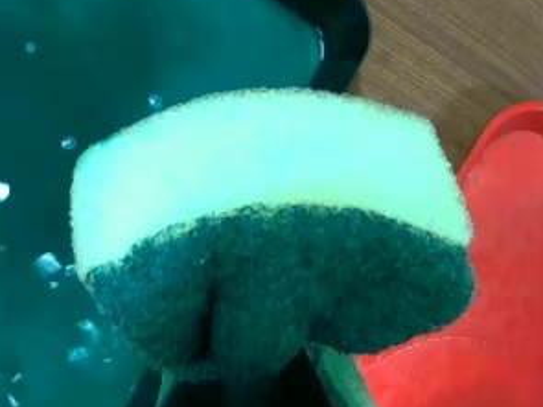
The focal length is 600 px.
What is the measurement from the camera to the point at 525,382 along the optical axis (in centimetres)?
33.9

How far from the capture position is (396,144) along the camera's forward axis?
0.08 meters

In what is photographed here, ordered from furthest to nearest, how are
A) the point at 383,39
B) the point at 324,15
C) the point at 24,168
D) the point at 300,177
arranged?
the point at 383,39 > the point at 324,15 > the point at 24,168 > the point at 300,177

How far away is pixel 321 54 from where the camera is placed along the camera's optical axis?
1.008ft

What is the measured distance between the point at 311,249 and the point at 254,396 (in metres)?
0.03

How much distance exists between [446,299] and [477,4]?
305 millimetres

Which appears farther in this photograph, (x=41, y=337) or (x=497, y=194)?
(x=497, y=194)

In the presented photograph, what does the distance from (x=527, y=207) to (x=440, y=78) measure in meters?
0.09

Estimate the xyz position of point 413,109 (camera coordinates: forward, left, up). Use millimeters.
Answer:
(328, -78, 52)

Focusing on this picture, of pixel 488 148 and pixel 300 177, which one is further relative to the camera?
pixel 488 148

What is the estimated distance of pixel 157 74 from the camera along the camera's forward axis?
28.2 centimetres

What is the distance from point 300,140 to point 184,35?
0.23 metres

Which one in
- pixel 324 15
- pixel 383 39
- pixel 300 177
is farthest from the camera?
pixel 383 39

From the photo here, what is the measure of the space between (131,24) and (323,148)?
0.744 ft

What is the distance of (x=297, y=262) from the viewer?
7.9cm

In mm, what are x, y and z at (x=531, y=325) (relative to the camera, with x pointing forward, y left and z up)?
(342, -144, -67)

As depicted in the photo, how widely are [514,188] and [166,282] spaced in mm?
307

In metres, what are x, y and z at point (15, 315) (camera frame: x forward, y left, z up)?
(0.259, 0.111, -0.048)

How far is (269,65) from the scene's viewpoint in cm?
30.0

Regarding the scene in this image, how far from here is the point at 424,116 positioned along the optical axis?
33.0cm

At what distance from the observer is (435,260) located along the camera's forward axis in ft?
0.27

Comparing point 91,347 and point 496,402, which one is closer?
point 91,347

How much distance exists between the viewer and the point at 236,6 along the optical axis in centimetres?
29.5
